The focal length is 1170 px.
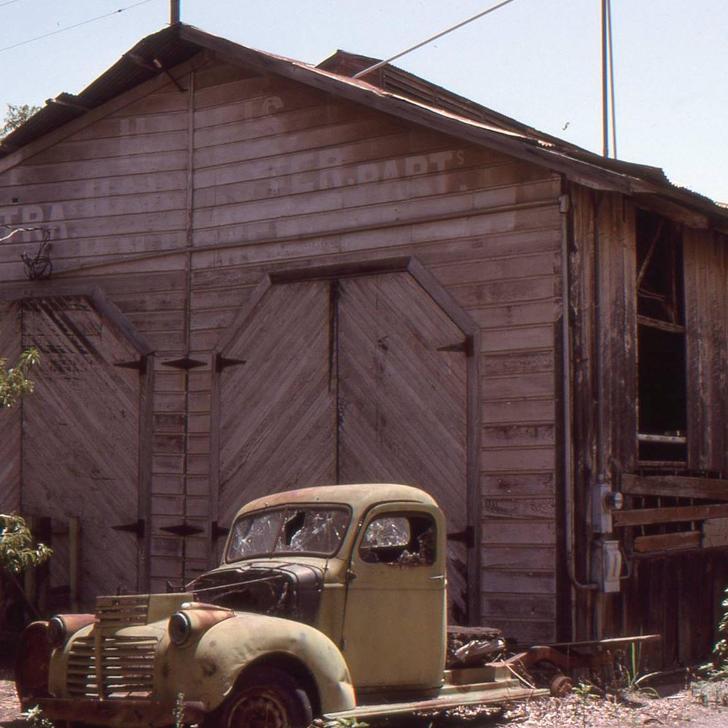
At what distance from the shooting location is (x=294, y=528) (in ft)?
27.1

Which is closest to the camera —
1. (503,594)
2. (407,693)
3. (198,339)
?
(407,693)

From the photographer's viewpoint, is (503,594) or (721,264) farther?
(721,264)

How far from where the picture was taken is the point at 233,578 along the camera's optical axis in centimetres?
789

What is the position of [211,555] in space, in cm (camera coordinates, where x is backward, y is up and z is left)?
(-1180, -192, 153)

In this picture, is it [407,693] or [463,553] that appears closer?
[407,693]

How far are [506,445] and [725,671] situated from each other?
258 cm

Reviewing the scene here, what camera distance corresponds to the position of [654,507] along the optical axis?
11.4 meters

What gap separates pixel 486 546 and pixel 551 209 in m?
2.98

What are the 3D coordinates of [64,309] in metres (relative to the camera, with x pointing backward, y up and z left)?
(-13.19, 0.61, 3.34)

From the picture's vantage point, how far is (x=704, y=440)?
1198cm

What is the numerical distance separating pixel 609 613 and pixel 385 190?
445cm

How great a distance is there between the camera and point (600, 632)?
394 inches

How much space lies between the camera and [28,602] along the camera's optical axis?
12432 mm

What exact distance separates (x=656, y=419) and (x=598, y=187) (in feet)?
17.0

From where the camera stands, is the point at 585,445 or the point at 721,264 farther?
the point at 721,264

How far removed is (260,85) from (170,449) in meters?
3.92

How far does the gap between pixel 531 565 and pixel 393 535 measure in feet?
7.11

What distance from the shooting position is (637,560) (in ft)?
35.3

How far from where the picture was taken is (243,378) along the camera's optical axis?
11898 mm

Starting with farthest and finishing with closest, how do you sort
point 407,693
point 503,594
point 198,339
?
point 198,339, point 503,594, point 407,693

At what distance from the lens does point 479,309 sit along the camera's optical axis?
10.5 m

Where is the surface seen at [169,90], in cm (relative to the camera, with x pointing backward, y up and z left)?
(-1309, 303, 215)
